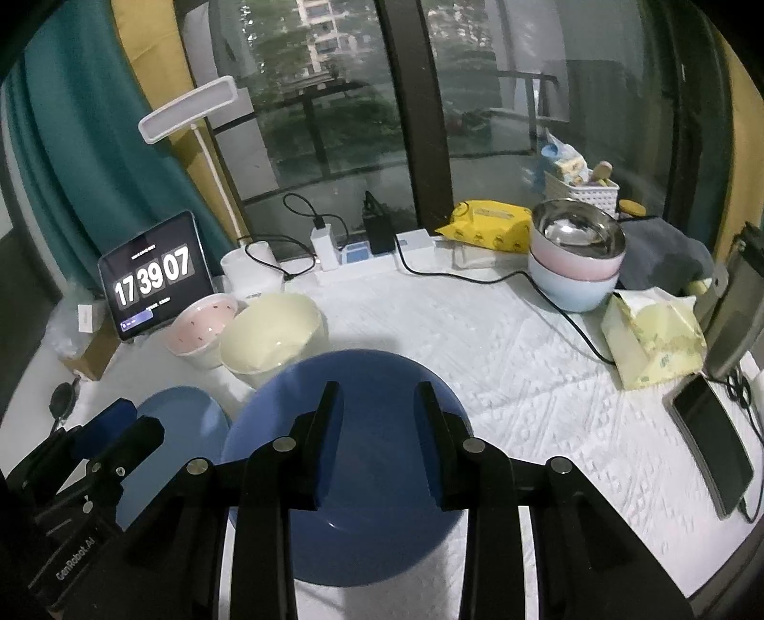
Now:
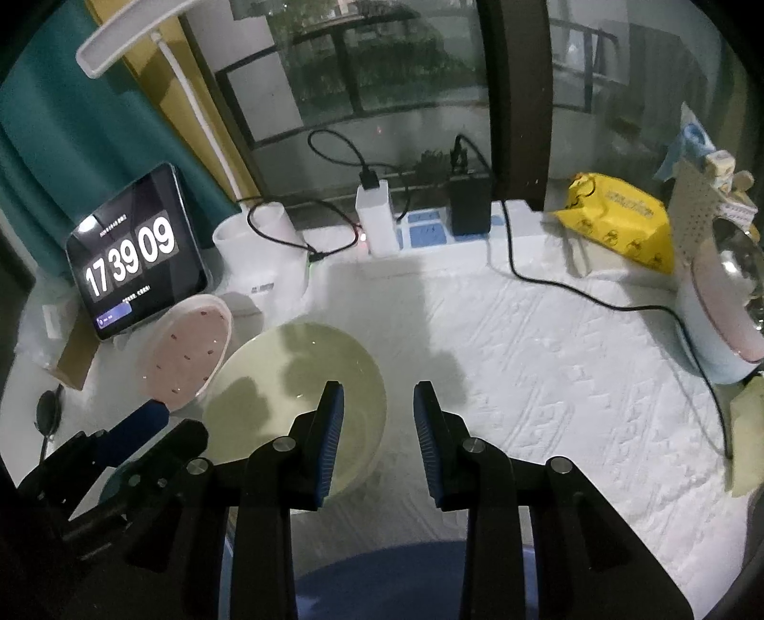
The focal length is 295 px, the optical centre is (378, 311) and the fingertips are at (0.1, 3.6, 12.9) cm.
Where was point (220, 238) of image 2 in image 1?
[225, 263]
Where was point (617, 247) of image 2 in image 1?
[487, 244]
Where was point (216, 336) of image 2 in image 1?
[224, 321]
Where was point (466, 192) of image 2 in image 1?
[376, 225]
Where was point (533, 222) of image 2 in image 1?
[429, 241]
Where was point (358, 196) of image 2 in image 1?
[312, 233]
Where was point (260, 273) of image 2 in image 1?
[252, 286]
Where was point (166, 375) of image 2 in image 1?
[185, 347]
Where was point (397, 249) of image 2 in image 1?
[337, 265]
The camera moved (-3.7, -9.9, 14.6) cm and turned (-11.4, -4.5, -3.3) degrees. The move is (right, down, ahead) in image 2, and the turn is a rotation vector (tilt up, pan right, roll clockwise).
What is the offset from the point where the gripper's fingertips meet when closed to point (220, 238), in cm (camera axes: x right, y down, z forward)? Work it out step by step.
Same point in image 1: (225, 263)
Lens distortion: large, but it mostly cancels out here
Without the rotation = (225, 263) rotated by (11.4, 4.5, 3.3) degrees = (250, 194)
Disparity in y = 194 − 238 = -44 px
Pixels from centre = 194 − 311 = -117 px
Depth = (focal length × move down − pixels from centre × move ahead) / disparity = (295 × (-9.9) − (-117) × 14.6) / (-44) = (-2920.5 − (-1708.2)) / (-44) = -1212.3 / (-44) = 27.6 cm
Right of the camera ≈ -16.8 cm
Down from the camera ≈ -7.8 cm
From the fingertips = (right, down, depth) − fingertips = (-16.8, -7.8, 27.6) − (0.1, 3.6, 12.9) = (-16.9, -11.4, 14.7) cm
Would closing now pinch that exact spot? no
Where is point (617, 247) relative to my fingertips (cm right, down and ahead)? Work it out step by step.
Same point in image 1: (487, 244)
Lens distortion: too large to triangulate
Depth by eye ≈ 20.6 cm
Right of the camera ≈ 22.7 cm
Down from the camera ≈ -6.1 cm
From the fingertips = (right, down, depth) − fingertips = (22.7, -6.1, 20.6) − (0.1, 3.6, 12.9) = (22.6, -9.7, 7.7) cm
Would closing now pinch that exact spot? no
